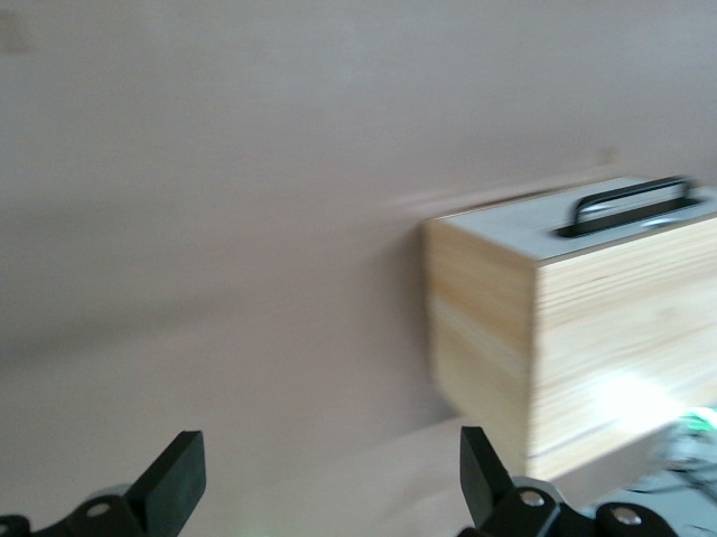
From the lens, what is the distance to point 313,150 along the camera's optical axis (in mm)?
469

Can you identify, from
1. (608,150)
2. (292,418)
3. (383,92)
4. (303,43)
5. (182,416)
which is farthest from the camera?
(608,150)

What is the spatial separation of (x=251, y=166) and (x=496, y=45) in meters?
0.32

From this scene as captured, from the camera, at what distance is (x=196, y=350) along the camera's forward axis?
1.620ft

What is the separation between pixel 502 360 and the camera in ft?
1.47

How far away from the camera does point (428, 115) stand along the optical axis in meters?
0.51

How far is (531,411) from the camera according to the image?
1.381ft

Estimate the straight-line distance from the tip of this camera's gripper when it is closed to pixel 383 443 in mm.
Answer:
519

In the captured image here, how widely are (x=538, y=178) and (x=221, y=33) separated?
16.83 inches

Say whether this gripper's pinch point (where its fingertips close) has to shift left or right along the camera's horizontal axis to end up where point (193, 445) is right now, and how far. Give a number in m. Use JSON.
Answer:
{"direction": "left", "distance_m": 0.044}

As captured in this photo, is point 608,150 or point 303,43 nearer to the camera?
point 303,43

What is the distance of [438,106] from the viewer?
0.51 metres

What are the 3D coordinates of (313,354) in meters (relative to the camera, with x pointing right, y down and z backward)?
(-0.062, 0.102, -0.551)

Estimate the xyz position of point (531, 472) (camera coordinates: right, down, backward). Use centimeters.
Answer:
(17.6, 20.7, -44.7)

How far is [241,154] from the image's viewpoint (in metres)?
0.44

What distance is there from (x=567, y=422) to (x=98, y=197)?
0.52m

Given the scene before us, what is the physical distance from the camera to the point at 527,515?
0.10 m

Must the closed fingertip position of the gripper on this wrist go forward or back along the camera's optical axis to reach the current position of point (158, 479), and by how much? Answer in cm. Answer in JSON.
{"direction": "back", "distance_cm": 4.6}

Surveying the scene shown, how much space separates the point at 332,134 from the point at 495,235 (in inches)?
8.11

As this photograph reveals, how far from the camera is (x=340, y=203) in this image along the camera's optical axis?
500 mm

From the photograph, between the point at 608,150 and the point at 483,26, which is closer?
the point at 483,26

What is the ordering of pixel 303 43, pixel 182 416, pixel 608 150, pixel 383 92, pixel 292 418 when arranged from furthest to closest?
pixel 608 150 > pixel 292 418 > pixel 182 416 > pixel 383 92 > pixel 303 43

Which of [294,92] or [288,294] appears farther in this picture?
[288,294]

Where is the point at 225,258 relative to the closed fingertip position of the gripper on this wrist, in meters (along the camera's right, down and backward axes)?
(-0.138, -0.078, -0.308)

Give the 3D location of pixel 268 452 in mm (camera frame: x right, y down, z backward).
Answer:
(-125, 239, -575)

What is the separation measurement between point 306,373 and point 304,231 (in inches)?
7.35

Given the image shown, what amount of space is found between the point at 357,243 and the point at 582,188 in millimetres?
322
